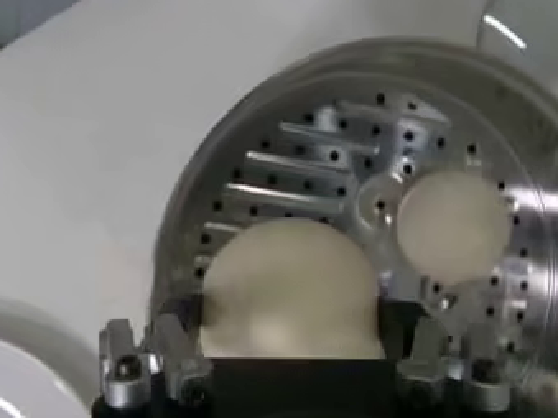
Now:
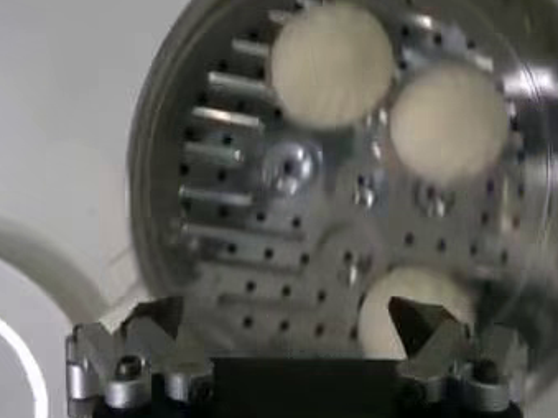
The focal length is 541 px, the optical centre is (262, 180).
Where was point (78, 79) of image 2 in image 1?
[95, 170]
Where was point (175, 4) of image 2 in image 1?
[188, 96]
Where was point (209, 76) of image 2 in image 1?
[224, 183]
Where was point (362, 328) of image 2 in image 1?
out of view
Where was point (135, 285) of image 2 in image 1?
hidden
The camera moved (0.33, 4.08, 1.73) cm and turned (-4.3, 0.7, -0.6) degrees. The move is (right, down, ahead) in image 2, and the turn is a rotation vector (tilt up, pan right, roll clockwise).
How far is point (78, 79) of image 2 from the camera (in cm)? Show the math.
In image 1: (95, 170)
Lens distortion: small
With the camera's turn undone = (95, 170) rotated by (4.3, -0.7, 0.6) degrees = (87, 127)
Parallax in y = 127 - 79 = 48 px
Pixels from centre = 127 - 180 = -53 px
Depth = (focal length * move down - pixels from centre * move ahead) / parallax = (541 * 4.08 - (-53) * 1.73) / 48 = (2207.28 - (-91.69)) / 48 = 2298.97 / 48 = 47.9 cm
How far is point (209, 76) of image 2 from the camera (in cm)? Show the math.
In image 1: (224, 183)
Lens distortion: small
With the camera's turn undone = (224, 183) rotated by (4.3, -0.7, 0.6) degrees = (217, 142)
Parallax in y = 142 - 76 = 66 px
Pixels from centre = 142 - 180 = -38 px
Depth = (focal length * move down - pixels from centre * move ahead) / parallax = (541 * 4.08 - (-38) * 1.73) / 66 = (2207.28 - (-65.74)) / 66 = 2273.02 / 66 = 34.4 cm
